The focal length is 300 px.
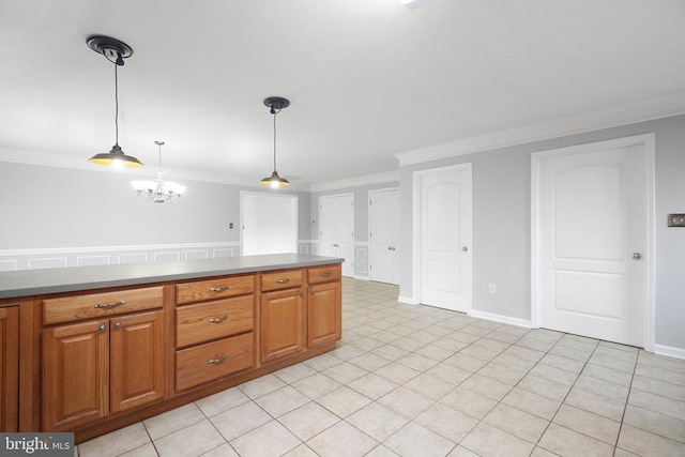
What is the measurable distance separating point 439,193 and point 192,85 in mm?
3397

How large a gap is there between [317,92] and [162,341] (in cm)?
224

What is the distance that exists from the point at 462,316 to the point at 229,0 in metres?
4.13

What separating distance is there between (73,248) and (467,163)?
620 centimetres

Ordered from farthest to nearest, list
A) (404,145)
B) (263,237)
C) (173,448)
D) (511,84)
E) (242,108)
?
(263,237) > (404,145) > (242,108) > (511,84) > (173,448)

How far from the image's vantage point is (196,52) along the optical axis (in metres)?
2.05

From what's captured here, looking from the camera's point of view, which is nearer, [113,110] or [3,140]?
[113,110]

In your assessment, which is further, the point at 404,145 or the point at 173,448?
the point at 404,145

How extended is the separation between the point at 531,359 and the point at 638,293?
1338 mm

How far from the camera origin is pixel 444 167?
4.39 meters

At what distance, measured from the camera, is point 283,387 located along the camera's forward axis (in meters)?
2.28

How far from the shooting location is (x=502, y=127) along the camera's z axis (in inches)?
141

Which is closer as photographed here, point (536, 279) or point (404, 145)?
point (536, 279)

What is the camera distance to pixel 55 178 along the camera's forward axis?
187 inches

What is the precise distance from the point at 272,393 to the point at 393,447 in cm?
96

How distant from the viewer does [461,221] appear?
4.24 meters

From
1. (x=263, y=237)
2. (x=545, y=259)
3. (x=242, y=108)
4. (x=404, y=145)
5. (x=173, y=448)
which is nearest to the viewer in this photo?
(x=173, y=448)

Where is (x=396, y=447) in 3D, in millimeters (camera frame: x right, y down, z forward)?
(292, 1184, 1641)

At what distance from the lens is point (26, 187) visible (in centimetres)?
455

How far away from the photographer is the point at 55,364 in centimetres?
155

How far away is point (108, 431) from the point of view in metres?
1.76

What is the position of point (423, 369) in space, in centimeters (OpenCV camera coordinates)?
(68, 119, 256)

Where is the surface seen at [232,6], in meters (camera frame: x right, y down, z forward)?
(-0.59, -1.18, 1.62)
